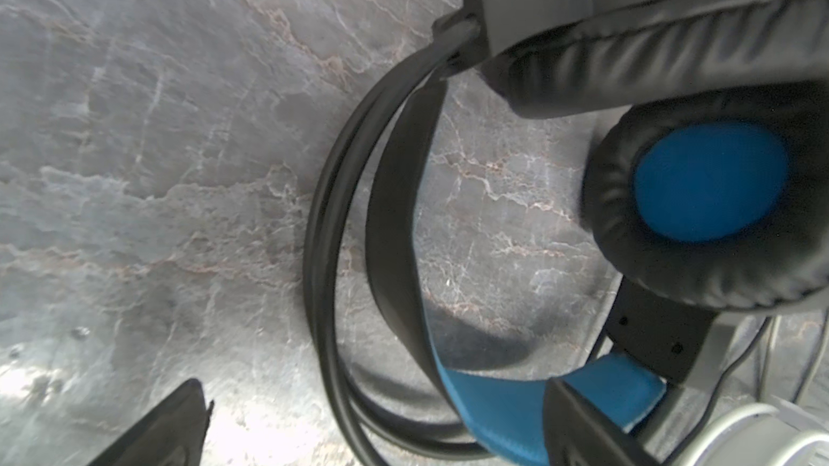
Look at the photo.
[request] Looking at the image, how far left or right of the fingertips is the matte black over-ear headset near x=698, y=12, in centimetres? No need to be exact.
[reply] right 8
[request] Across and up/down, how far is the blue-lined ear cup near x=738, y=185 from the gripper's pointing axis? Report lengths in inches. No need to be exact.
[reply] right 5, then up 1
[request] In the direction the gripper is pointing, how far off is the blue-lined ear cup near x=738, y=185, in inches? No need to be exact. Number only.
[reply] 2
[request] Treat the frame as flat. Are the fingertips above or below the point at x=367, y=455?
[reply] above
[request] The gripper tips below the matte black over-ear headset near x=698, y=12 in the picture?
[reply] yes
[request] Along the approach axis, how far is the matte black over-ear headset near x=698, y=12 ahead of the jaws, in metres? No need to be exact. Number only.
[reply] 0.04
